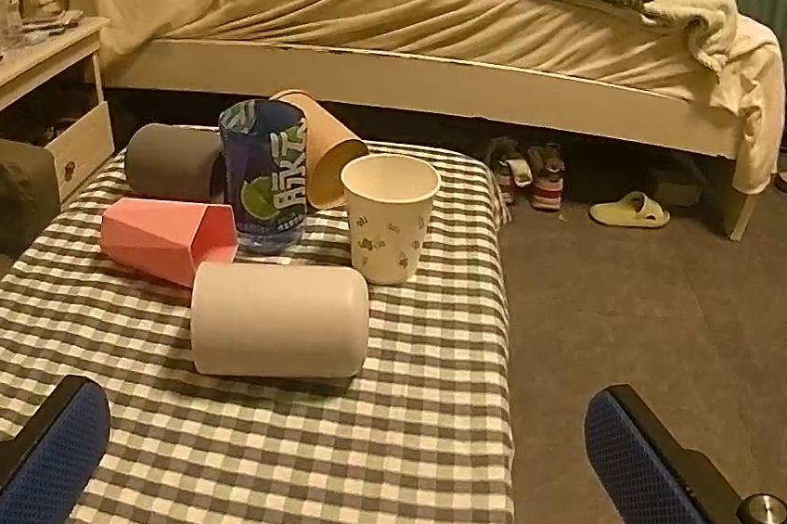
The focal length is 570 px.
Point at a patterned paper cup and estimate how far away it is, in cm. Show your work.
Location: (389, 219)
Edges: (390, 154), (390, 285)
Apparent size = 285 - 154 = 131 px
True size: about 10.0 cm
Depth = focal length * true size / apparent size = 570 * 10.0 / 131 = 43.5 cm
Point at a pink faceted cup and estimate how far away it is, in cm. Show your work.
Location: (168, 240)
Edges: (165, 283), (172, 201)
Apparent size = sqrt((172 - 165)^2 + (283 - 201)^2) = 82 px
True size: about 6.1 cm
Depth = focal length * true size / apparent size = 570 * 6.1 / 82 = 42.4 cm
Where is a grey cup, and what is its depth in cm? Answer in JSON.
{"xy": [173, 161], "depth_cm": 47.2}
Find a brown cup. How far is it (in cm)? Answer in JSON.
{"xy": [328, 147], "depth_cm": 47.4}
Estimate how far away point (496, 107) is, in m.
1.322
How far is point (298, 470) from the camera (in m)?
0.300
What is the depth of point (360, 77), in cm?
133.8
